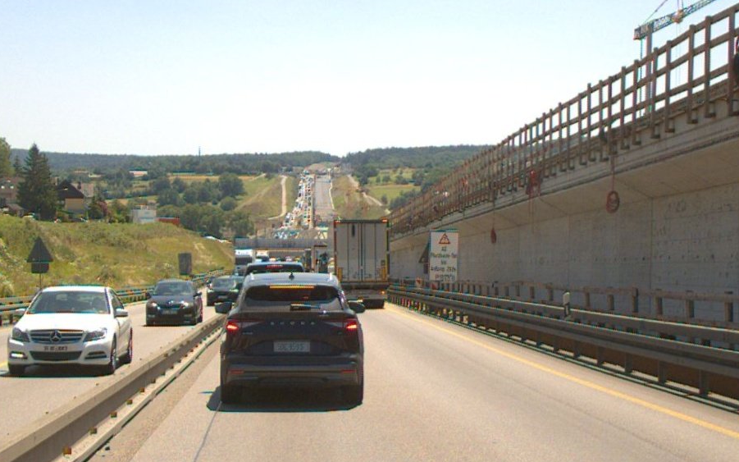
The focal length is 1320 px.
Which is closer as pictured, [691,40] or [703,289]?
[703,289]

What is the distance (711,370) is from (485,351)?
8.70m

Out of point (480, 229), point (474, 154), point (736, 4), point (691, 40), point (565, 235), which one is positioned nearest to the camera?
point (736, 4)

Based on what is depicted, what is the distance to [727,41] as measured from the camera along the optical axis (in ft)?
80.4

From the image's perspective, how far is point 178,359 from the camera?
2225 centimetres

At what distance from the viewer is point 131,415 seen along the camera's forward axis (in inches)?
567

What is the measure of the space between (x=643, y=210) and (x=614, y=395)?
1781 cm

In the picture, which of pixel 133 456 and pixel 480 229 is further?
pixel 480 229

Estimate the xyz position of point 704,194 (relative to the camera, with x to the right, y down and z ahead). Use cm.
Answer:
(740, -76, 2969)

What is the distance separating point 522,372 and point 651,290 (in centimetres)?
779

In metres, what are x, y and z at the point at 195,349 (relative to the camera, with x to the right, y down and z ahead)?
(-3.37, 2.20, 25.44)

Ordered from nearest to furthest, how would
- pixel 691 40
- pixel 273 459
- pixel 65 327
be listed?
pixel 273 459
pixel 65 327
pixel 691 40

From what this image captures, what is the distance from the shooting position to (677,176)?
30.2 m

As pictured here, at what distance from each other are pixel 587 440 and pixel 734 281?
16.1 m

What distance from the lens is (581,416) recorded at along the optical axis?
15.0 meters

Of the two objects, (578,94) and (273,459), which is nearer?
(273,459)

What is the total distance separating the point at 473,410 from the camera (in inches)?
621

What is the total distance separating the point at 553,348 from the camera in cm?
2824

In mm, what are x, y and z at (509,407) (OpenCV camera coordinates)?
(1694, 2033, 16073)

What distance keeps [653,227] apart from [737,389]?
14789 millimetres

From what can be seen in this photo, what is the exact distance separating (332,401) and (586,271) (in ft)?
84.7

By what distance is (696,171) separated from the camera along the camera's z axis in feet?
94.3

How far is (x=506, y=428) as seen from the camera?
45.0 feet
